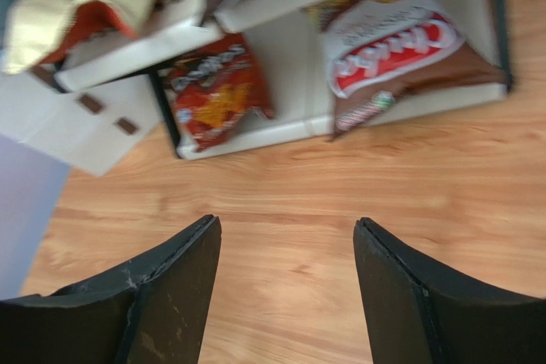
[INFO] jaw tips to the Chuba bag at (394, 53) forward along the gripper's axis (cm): 25.2
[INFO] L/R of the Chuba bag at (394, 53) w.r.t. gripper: right
